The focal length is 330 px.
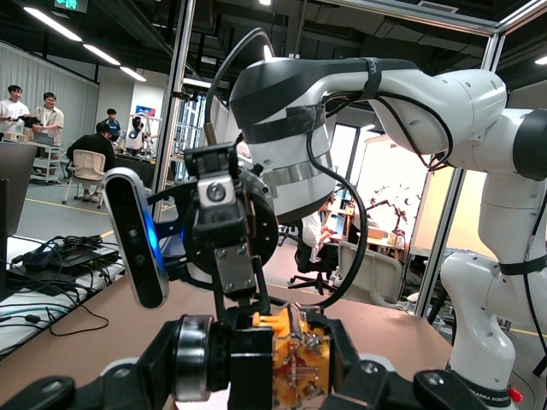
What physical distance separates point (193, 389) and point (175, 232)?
0.395 feet

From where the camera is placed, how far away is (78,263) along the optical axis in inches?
43.88

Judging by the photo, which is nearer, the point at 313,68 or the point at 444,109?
the point at 313,68

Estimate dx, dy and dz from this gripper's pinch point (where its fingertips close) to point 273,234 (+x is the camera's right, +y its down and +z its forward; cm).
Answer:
(0.8, -4.4, 7.1)

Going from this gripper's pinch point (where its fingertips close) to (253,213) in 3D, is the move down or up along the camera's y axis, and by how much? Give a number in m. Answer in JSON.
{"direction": "up", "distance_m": 0.059}

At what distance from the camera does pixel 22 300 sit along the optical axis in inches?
35.52

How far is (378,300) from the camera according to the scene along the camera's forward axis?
2116 millimetres

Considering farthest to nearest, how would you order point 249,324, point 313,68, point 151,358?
point 313,68 > point 249,324 > point 151,358

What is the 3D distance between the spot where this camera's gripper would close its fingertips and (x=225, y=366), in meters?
0.034

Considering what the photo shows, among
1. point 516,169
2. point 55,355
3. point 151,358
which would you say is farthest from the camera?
point 55,355

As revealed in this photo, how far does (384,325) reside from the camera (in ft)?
4.128

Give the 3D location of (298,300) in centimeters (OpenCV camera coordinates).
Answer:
(9.0, 37.0, 133.6)

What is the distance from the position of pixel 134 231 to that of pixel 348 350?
14.9 cm

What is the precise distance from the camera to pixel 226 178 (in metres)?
0.182

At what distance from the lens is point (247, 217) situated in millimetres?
195

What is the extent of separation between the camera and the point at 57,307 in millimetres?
905

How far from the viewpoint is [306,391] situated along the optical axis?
13.3 cm

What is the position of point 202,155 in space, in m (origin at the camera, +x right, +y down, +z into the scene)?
(-0.041, -0.030, 0.186)

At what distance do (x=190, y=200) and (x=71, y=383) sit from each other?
0.120 metres

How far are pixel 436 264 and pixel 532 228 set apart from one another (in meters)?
1.000

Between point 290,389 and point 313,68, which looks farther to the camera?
point 313,68

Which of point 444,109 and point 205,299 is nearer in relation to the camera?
point 444,109

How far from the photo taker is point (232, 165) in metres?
0.189

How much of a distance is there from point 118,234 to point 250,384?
0.427ft

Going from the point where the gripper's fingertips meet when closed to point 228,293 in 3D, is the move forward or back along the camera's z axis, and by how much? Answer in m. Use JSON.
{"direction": "forward", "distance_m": 0.032}

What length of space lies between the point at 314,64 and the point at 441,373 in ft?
1.122

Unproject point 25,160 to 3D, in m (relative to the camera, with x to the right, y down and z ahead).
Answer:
(-0.800, -0.155, 1.045)
